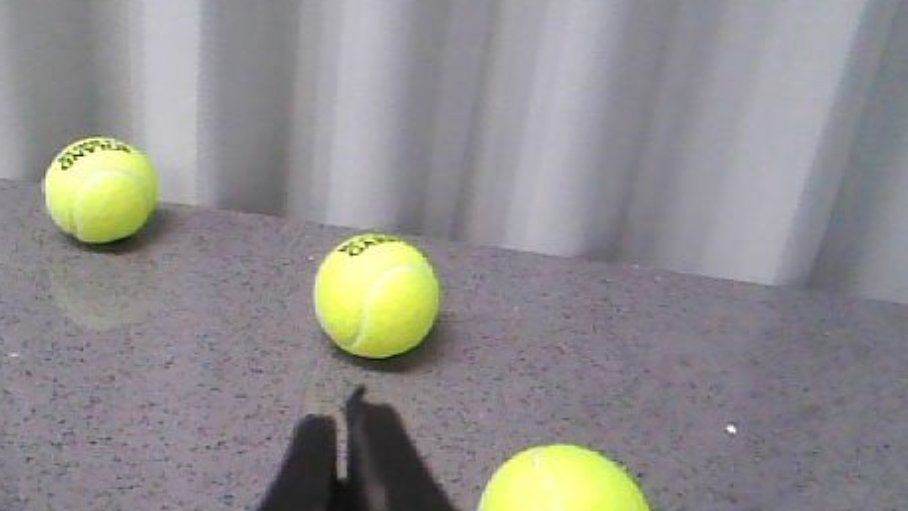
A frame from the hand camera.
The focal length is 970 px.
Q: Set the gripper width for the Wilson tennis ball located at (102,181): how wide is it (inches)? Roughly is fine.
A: Looks like 3 in.
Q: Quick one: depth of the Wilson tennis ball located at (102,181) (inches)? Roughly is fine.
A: 23 in, roughly.
